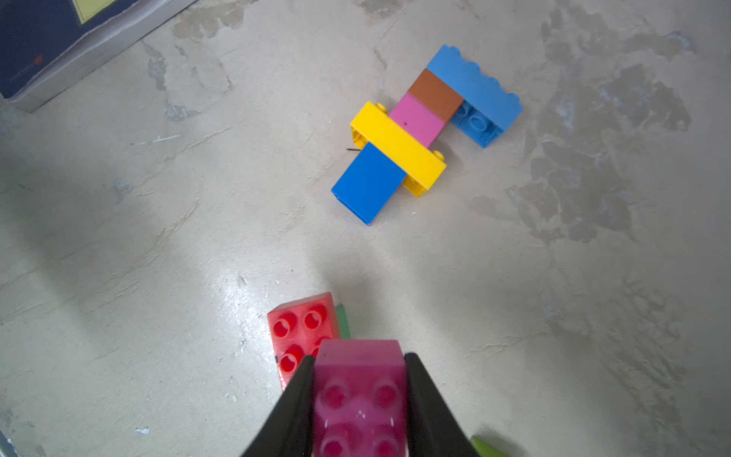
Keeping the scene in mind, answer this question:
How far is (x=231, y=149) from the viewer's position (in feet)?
0.656

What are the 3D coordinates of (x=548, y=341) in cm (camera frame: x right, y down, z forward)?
(13.5, 7.7, 18.5)

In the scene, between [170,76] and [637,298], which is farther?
[170,76]

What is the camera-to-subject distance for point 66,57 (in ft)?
0.637

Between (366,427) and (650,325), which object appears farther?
(650,325)

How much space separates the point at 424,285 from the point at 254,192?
144 millimetres

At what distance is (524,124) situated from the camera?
0.196 meters

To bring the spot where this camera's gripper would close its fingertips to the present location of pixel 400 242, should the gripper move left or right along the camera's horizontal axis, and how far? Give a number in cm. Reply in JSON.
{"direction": "right", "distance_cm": 2.9}

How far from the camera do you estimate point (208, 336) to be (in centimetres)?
19.1

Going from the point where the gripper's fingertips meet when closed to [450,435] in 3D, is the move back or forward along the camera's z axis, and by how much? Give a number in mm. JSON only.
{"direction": "back", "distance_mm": 34}

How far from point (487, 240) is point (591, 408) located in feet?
0.427

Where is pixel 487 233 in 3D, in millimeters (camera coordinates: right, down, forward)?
(94, 5, 191)

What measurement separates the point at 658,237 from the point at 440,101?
18.8cm

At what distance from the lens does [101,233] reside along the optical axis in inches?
7.77

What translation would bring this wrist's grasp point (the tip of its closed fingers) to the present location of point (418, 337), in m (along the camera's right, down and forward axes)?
(0.041, 0.025, 0.092)

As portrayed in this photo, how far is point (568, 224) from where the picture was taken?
19.0 cm

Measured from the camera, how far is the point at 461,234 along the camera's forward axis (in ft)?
0.628

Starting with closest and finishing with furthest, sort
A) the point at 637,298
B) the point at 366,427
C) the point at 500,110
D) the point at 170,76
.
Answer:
the point at 366,427 < the point at 500,110 < the point at 637,298 < the point at 170,76

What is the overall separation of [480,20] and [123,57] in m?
0.287

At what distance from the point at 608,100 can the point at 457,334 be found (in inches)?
7.95

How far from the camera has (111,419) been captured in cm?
18.8

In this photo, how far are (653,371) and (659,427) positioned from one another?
35 millimetres

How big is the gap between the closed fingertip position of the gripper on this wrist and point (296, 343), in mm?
51

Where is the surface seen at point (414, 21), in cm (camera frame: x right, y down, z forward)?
(4.2, -15.1, 20.4)

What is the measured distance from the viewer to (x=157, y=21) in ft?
0.678

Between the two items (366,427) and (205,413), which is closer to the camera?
(366,427)

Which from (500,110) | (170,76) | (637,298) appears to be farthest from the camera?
(170,76)
